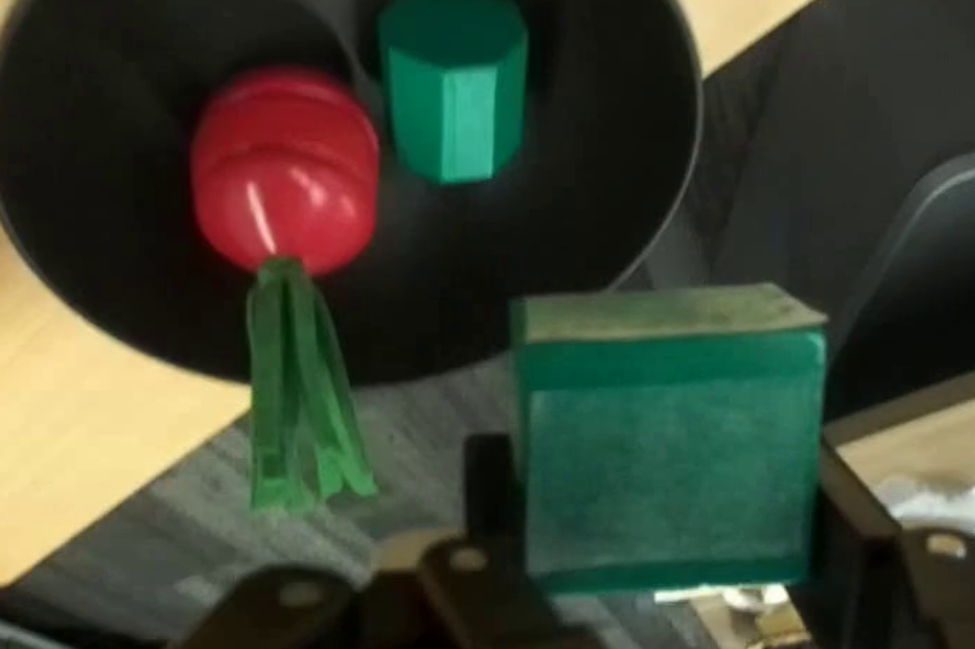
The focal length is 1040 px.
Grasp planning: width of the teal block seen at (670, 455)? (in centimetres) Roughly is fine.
about 4cm
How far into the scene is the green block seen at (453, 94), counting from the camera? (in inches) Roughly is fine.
about 11in
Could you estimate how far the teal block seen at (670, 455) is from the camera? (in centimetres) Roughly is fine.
about 15cm
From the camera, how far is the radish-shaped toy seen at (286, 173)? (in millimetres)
about 274mm
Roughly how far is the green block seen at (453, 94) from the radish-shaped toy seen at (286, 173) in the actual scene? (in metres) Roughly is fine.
about 0.05m
